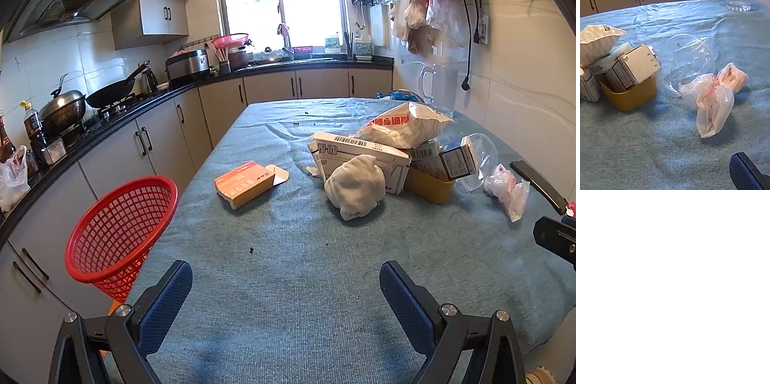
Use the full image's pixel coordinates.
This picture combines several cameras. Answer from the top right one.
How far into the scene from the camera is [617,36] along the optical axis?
21.5cm

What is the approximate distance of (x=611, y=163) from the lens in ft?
0.603

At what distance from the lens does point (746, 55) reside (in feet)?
1.082

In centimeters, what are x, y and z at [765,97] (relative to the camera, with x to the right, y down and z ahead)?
(12.2, 0.3, 24.5)

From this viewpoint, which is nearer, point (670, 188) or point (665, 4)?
point (670, 188)

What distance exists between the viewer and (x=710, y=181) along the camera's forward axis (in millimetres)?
164

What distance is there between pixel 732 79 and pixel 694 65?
0.092 meters

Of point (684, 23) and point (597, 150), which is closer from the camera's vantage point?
point (597, 150)

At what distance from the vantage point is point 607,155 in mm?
193

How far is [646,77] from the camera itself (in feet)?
0.685

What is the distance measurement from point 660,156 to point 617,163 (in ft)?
0.144

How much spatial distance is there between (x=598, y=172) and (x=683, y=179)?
8.4cm

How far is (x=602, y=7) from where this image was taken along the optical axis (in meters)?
1.451

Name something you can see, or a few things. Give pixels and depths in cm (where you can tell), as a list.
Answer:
- clear plastic lid (691,63)
- yellow tub (631,90): 23.3 cm
- knotted plastic bag (712,103): 18.9 cm

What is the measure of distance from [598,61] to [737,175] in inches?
7.78

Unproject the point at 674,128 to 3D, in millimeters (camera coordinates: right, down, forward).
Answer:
(0, 37, 217)

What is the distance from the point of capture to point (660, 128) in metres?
0.219

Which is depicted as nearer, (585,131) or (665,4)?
(585,131)
